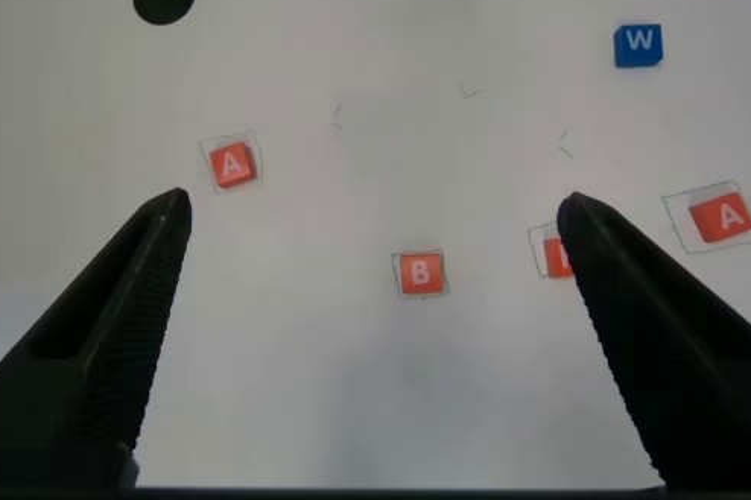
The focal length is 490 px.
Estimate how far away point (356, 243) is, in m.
0.400
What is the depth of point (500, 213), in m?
0.392
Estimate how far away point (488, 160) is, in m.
0.398
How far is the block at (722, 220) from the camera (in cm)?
36.4
